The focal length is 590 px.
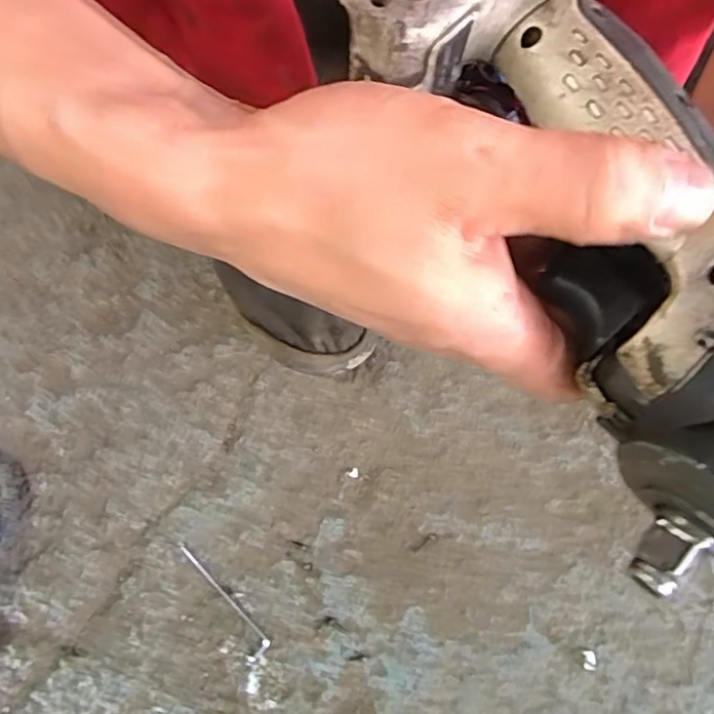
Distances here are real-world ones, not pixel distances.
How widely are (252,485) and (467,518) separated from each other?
15.1 cm

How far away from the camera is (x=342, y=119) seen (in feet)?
0.474

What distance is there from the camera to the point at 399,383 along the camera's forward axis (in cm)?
44.0

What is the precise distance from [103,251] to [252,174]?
1.244 feet

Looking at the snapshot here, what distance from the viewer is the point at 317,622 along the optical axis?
1.265 feet

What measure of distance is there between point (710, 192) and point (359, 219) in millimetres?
86

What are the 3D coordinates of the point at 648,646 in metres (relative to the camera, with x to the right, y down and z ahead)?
(0.186, 0.185, 0.377)

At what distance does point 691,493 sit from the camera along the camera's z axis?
16.0 centimetres

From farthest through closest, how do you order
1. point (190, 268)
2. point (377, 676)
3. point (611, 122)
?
point (190, 268) → point (377, 676) → point (611, 122)

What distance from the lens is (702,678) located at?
371 mm

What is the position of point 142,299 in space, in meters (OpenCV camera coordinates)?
(-0.170, -0.046, 0.468)

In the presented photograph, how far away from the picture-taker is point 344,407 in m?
0.434

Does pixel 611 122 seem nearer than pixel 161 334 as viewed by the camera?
Yes

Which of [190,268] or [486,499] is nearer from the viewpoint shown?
[486,499]

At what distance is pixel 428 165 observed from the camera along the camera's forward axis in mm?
141

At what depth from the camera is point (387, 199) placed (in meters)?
0.144

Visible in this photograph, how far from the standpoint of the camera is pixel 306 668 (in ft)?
1.237

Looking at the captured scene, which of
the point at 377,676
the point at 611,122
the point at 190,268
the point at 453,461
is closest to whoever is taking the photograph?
the point at 611,122

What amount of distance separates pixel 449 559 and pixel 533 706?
0.098m

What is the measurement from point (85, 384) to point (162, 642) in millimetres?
191

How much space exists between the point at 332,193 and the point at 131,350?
1.144 ft

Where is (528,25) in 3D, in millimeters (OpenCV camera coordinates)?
(51, -98, 175)
